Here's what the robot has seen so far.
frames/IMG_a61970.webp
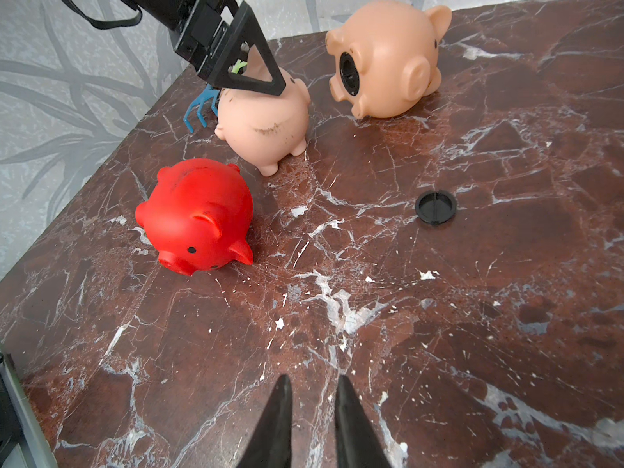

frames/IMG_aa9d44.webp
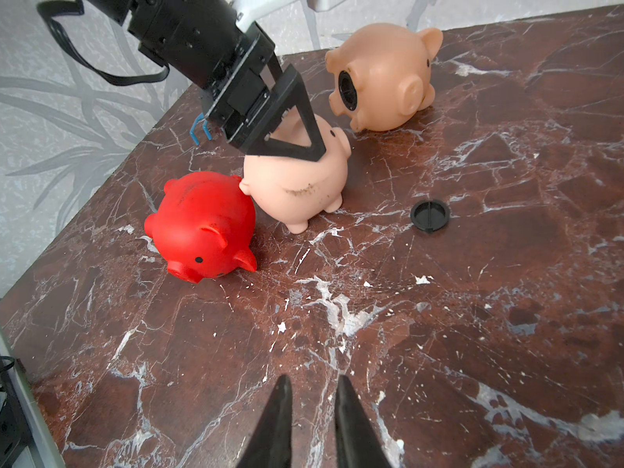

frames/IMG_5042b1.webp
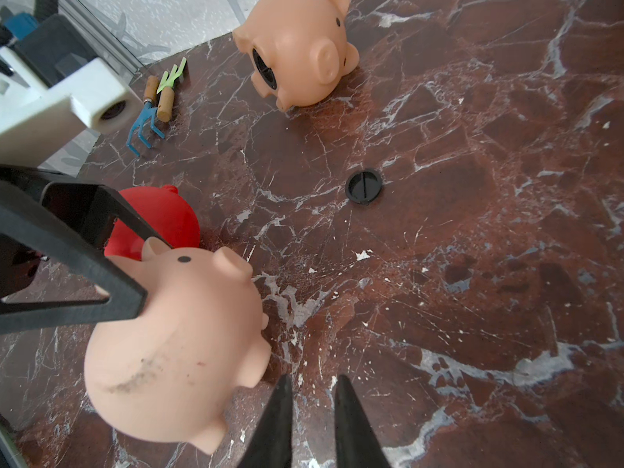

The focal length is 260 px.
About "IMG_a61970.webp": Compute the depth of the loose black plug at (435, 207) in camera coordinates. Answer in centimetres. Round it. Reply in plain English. About 25 cm.
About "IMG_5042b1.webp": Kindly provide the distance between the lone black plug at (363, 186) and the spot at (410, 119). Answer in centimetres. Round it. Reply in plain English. That's roughly 8 cm.
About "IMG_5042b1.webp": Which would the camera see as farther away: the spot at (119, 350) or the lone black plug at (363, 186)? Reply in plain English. The farther one is the lone black plug at (363, 186).
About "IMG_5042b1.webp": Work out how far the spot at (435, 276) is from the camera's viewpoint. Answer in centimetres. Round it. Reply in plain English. 20 cm from the camera.
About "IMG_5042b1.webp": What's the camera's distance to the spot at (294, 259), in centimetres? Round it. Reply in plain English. About 26 cm.
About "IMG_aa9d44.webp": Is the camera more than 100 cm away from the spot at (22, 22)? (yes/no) No.
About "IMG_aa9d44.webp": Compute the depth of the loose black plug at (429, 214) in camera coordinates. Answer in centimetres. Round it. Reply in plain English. About 27 cm from the camera.
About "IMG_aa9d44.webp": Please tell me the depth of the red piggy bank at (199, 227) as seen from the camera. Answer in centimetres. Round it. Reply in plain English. 26 cm.
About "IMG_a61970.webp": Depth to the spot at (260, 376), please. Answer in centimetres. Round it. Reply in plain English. About 24 cm from the camera.
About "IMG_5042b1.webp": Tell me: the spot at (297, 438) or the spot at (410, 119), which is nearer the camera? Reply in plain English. The spot at (297, 438) is nearer.
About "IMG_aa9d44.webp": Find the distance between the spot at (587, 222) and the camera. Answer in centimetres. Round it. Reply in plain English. Somewhere near 22 cm.
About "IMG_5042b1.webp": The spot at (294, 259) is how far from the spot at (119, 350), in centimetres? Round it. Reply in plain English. I get 15 cm.
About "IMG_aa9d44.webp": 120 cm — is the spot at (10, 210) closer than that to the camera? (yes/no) Yes.
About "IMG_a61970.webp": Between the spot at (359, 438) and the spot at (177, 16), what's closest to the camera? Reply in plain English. The spot at (359, 438) is in front.
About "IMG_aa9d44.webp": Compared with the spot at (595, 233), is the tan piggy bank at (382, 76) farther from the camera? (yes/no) Yes.
